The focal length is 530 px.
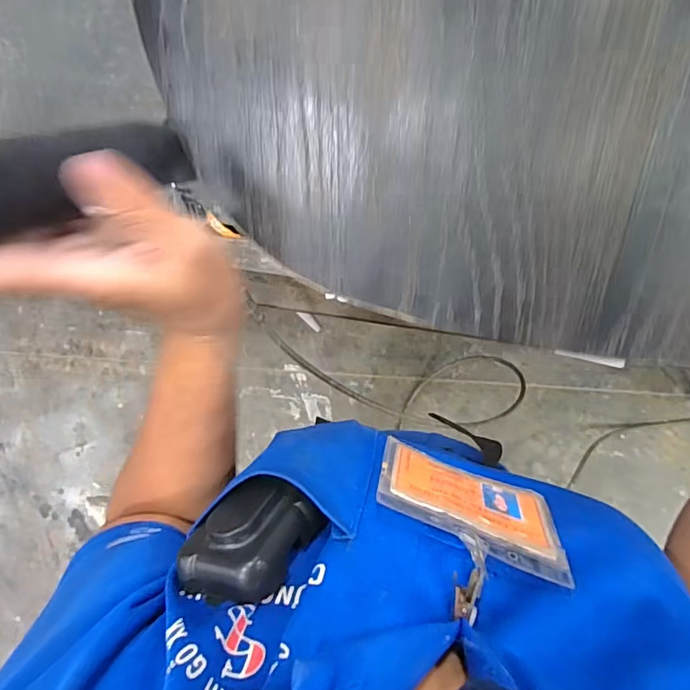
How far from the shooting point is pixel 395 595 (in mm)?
233

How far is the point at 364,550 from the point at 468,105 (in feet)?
0.77

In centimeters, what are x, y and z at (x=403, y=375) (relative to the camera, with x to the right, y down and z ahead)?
(15.7, 8.4, 142.1)

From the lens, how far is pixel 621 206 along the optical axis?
292 millimetres

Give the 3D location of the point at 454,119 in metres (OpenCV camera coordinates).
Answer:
(0.060, -0.124, 0.290)

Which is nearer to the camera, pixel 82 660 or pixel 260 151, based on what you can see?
pixel 82 660

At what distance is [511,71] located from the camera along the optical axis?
0.909 feet

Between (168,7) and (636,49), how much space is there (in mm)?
246

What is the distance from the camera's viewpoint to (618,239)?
0.30m

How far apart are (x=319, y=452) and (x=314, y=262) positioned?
0.390 feet

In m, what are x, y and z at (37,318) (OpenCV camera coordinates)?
(-0.871, -0.075, 1.487)

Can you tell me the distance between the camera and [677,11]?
0.25 metres

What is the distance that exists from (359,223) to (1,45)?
2.732ft

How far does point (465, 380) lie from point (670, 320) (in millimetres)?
1127

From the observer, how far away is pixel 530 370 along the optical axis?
56.71 inches

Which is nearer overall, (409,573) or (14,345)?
(409,573)

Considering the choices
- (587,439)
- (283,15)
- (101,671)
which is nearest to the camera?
(101,671)

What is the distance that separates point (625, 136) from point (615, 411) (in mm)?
1292

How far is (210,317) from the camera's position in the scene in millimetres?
273

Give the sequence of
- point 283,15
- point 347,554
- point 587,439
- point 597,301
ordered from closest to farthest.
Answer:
1. point 347,554
2. point 283,15
3. point 597,301
4. point 587,439

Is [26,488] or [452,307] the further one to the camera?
[26,488]

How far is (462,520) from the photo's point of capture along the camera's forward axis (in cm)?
26.7

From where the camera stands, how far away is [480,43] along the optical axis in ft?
0.90
